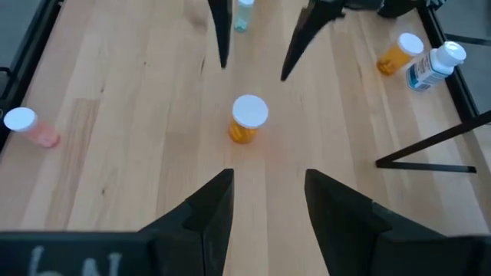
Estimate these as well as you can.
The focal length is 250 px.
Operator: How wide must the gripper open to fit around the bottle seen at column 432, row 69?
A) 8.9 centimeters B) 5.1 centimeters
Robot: B
